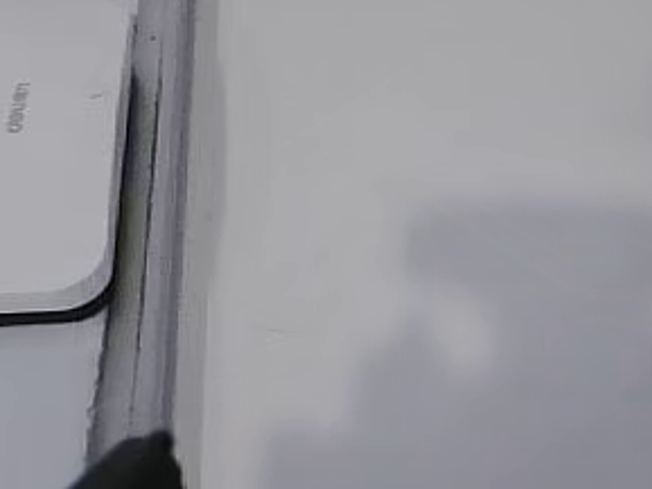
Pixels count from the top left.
If I'm looking through this camera, how far away is the point at (420, 120) in cm? No need to be exact.
43 centimetres
distance camera the point at (127, 104)
Measure in cm. No need to be exact.
42 centimetres
Which is farther out, the white table near (614, 41) or the point at (580, 278)?
the white table near (614, 41)
How far from the camera would you say the point at (7, 170) is in cm? No need to be exact.
36 centimetres
So how far is the white table near (614, 41) from the point at (580, 278) in cm? No need to be exact.
12 centimetres
how far away is the point at (276, 429) from the camera in this shot
Measure in cm. No need to be exact.
35 centimetres
Depth of the point at (377, 267) from the viewer in cm? No need to be exact.
38 centimetres
